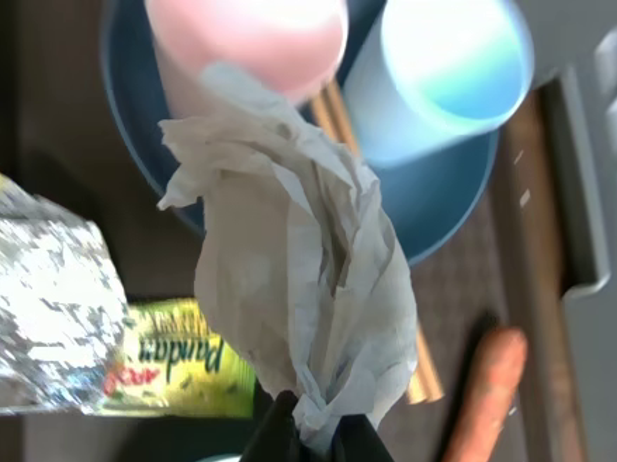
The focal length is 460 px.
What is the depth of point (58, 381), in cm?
19.6
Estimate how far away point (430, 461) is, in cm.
26.1
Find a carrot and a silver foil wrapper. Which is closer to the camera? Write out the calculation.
Carrot: at (498, 363), depth: about 25.7 cm
Silver foil wrapper: at (35, 302), depth: about 18.8 cm
Depths: 18.8 < 25.7
Answer: silver foil wrapper
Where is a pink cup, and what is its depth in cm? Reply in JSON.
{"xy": [280, 37], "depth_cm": 17.6}
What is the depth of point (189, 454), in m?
0.219
